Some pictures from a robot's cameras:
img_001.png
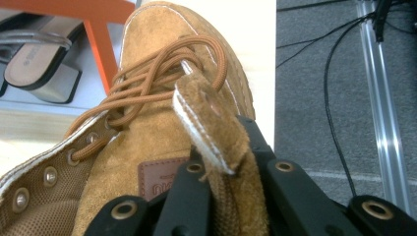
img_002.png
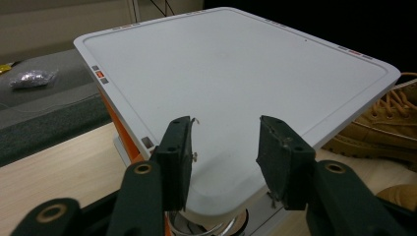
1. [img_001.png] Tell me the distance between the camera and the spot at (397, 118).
894 mm
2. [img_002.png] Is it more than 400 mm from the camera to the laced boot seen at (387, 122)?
nope
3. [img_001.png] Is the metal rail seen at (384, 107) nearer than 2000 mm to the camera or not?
yep
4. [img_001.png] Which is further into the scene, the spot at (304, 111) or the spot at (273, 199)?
the spot at (304, 111)
